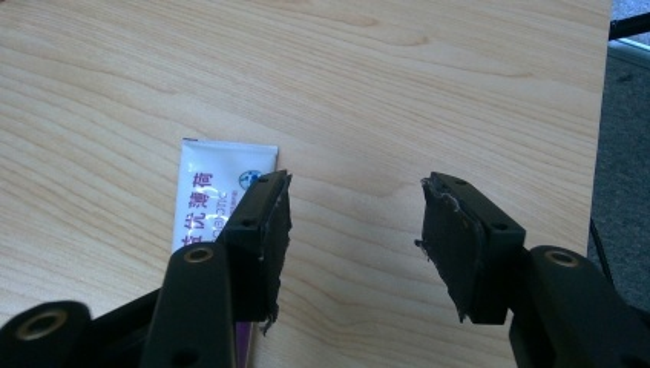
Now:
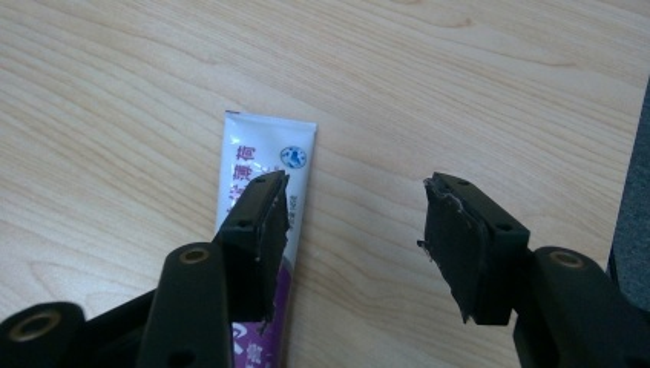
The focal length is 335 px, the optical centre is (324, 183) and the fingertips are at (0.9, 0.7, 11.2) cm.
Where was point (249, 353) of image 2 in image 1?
out of view
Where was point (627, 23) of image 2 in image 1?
[577, 34]
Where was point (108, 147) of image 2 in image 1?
[61, 183]
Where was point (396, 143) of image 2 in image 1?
[360, 161]
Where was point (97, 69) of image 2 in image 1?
[52, 105]
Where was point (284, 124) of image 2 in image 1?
[244, 149]
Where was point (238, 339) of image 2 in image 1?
out of view
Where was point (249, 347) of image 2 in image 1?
out of view
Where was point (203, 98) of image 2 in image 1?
[161, 128]
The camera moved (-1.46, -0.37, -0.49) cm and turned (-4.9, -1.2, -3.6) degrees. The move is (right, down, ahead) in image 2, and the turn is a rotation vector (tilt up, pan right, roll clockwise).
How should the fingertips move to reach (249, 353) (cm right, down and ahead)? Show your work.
Match in image 1: out of view, so can't triangulate
Depth by eye: about 12.3 cm
Right of the camera = (x - centre x) * depth / focal length = (249 - 324) * 12.3 / 335 = -2.8 cm
Down from the camera = (y - centre y) * depth / focal length = (353 - 183) * 12.3 / 335 = 6.2 cm
Offset = (right, down, depth) - fingertips = (-2.8, 6.2, 12.3) - (0.9, 0.7, 11.2) = (-3.7, 5.5, 1.1) cm
Between the fingers? no
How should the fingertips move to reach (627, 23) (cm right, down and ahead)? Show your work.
Match in image 1: (577, 34)
Lens distortion: small
With the camera's turn undone = (577, 34) rotated by (4.9, 1.2, 3.6) degrees = (610, 13)
Disparity in x = 610 - 627 = -17 px
Pixels from centre = 610 - 324 = 286 px
Depth = (focal length * move right - pixels from centre * move ahead) / disparity = (335 * (-1.46) - 286 * (-0.49)) / (-17) = (-489.1 - (-140.14)) / (-17) = -348.96 / (-17) = 20.5 cm
Right of the camera: about 18.7 cm
Down from the camera: about -9.9 cm
Offset = (right, down, depth) - fingertips = (18.7, -9.9, 20.5) - (0.9, 0.7, 11.2) = (17.8, -10.6, 9.3) cm
Between the fingers? no
